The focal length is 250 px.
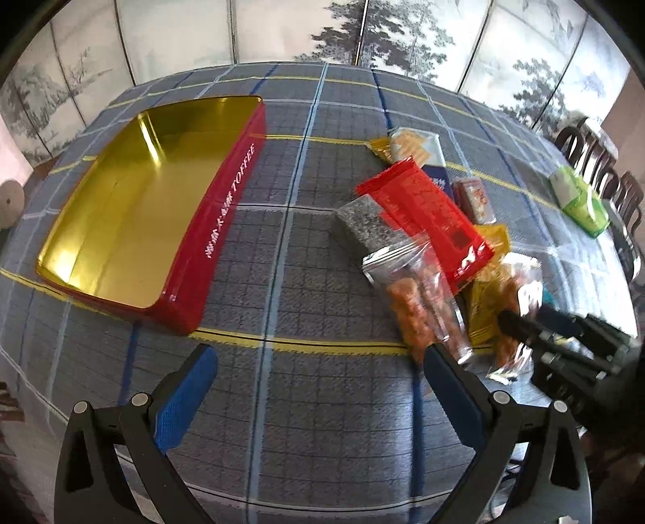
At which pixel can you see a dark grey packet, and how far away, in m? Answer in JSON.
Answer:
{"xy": [365, 221], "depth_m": 0.169}

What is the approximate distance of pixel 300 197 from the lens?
207mm

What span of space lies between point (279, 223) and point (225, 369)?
4.63 inches

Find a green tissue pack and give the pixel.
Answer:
[580, 201]

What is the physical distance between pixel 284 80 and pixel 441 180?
0.338 meters

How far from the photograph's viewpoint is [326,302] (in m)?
0.168

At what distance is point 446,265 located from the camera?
161 millimetres

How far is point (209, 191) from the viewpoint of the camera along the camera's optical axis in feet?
0.459

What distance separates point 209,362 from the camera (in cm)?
9.5

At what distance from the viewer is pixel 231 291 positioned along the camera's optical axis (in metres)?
0.166

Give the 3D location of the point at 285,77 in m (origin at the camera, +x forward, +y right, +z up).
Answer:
(0.345, -0.065, 0.359)

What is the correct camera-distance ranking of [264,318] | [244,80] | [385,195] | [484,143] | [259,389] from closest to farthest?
[259,389] → [264,318] → [385,195] → [484,143] → [244,80]

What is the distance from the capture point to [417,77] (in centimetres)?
73.7

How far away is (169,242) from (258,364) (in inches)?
4.94

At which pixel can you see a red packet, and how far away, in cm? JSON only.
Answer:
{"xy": [427, 214], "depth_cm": 17.2}

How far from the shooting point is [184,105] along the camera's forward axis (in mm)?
207

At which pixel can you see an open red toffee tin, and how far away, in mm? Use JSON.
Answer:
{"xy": [230, 208], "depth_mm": 183}

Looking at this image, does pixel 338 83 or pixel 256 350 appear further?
pixel 338 83

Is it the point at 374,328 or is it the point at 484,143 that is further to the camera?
the point at 484,143

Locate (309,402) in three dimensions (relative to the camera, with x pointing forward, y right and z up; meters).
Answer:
(0.137, -0.007, -0.078)

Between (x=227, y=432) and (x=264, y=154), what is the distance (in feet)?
0.816
